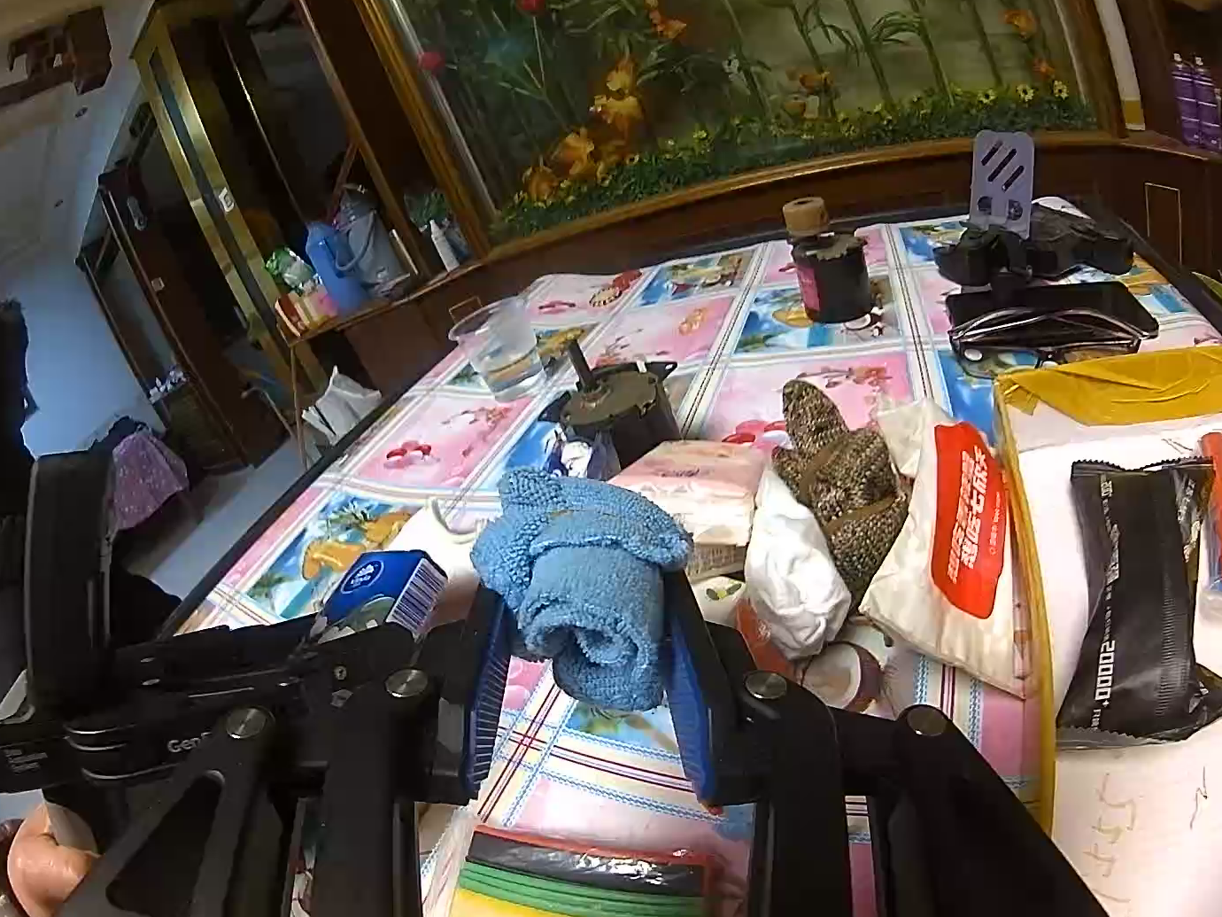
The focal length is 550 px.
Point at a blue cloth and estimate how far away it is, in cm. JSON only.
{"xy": [575, 555], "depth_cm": 11.1}
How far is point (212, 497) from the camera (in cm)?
306.3
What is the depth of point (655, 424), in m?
0.274
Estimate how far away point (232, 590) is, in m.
0.374
